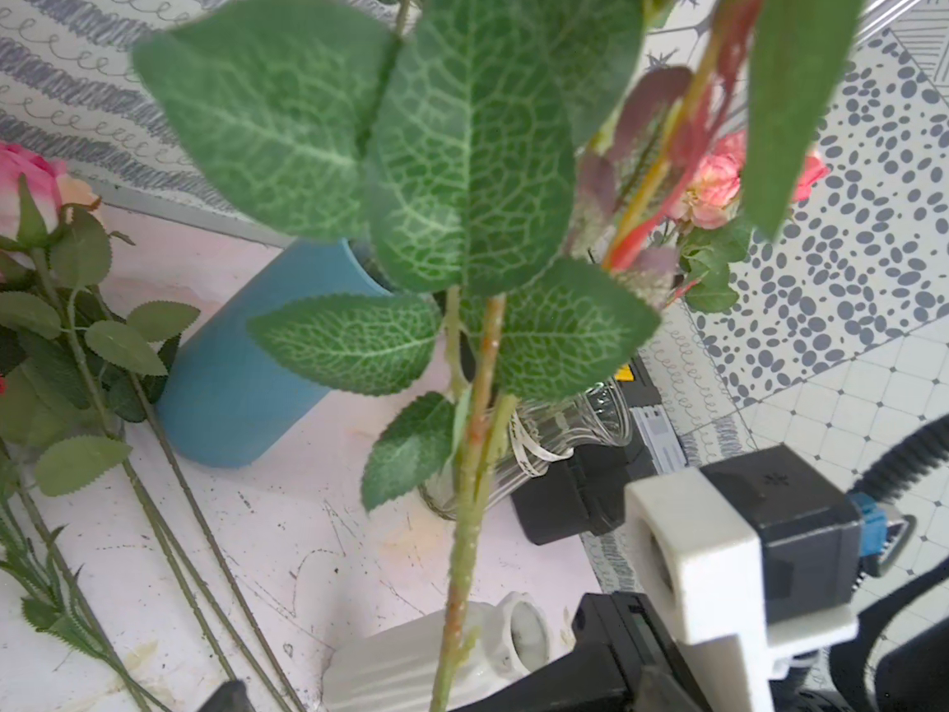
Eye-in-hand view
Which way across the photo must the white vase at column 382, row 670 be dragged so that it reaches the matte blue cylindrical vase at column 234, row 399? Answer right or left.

Left

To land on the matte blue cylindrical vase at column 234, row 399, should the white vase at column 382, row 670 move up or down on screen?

Up

